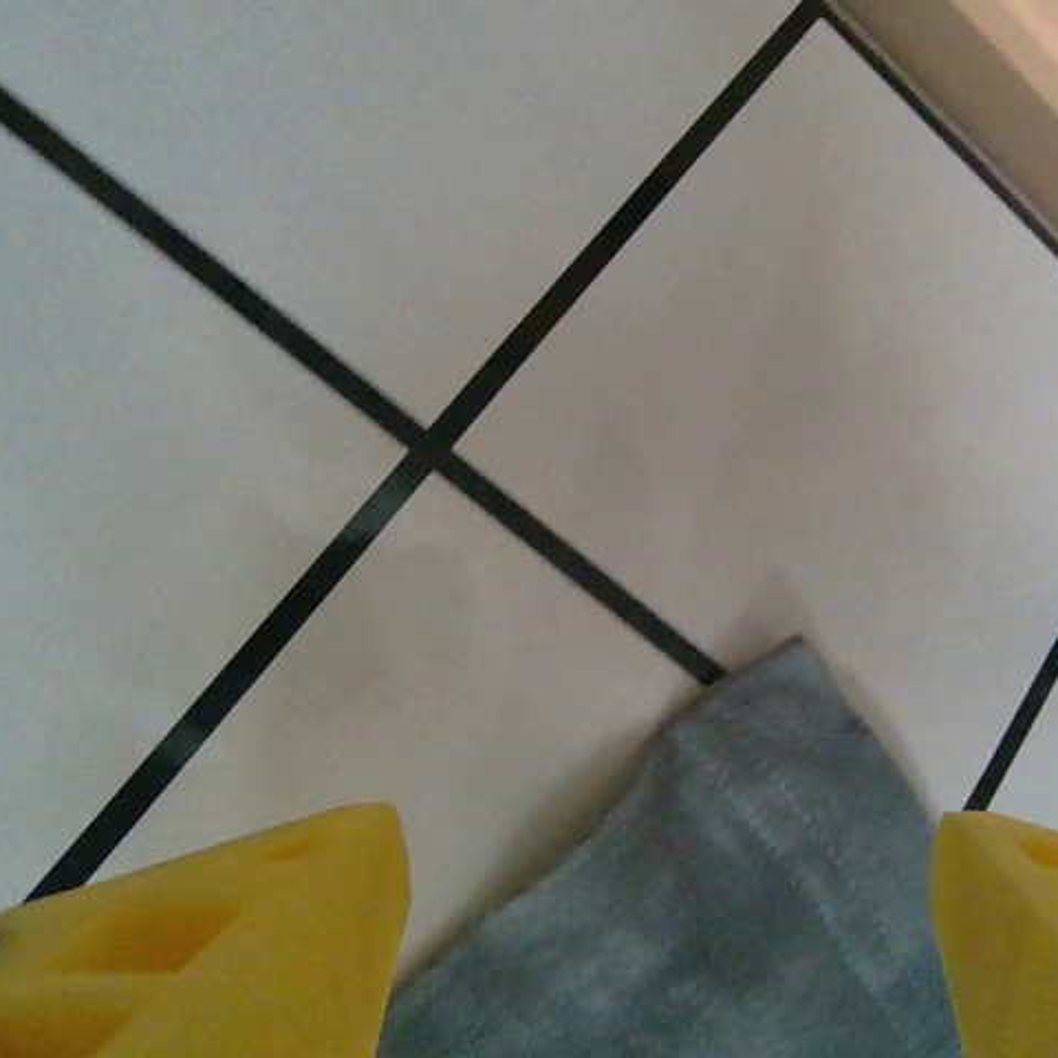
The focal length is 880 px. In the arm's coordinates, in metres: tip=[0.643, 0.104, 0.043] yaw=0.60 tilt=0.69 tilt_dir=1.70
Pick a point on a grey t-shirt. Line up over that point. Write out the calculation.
Grey t-shirt: at (728, 884)
Spot straight below the gripper: (599, 811)
Error right in the picture ≈ 0.019 m
Error up in the picture ≈ -0.011 m
Picture right, in the arm's axes = (cos(yaw), sin(yaw)) = (cos(0.60), sin(0.60)) = (0.825, 0.565)
Picture up, in the arm's axes = (-sin(yaw), cos(yaw)) = (-0.565, 0.825)
Move = error right * picture right + error up * picture up = 0.019 * (0.825, 0.565) + (-0.011) * (-0.565, 0.825) = (0.022, 0.002) m
Goal = tip + move = (0.643, 0.104) + (0.022, 0.002) = (0.665, 0.106) m
Length of the move = sqrt(0.022^2 + 0.002^2) = 0.022 m
Lined up before the move (within 0.02 m)? 0.022 >= 0.02, so no
